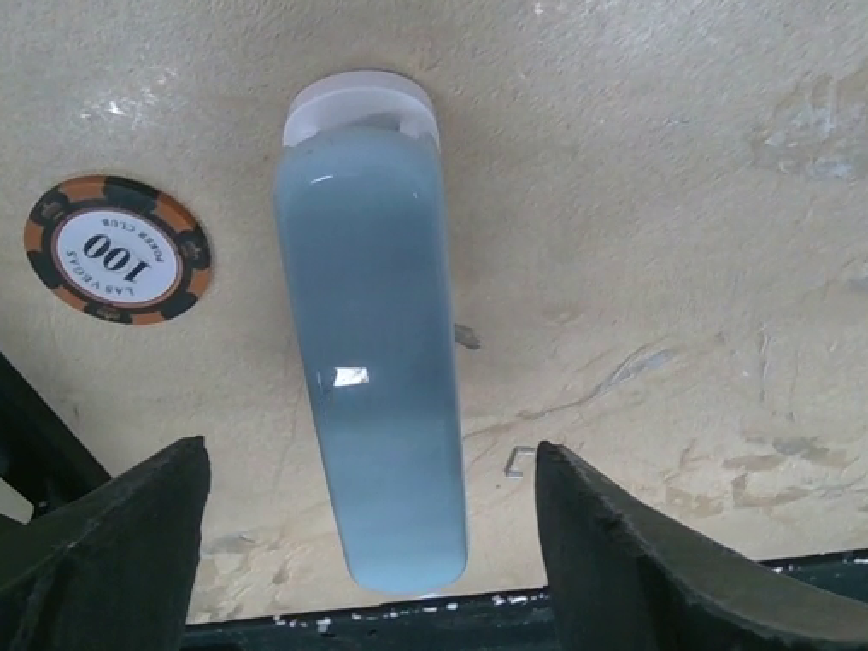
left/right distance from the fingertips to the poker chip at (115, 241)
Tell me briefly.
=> Close to 57mm left.
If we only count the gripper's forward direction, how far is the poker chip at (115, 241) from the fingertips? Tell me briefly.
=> 42mm or so.
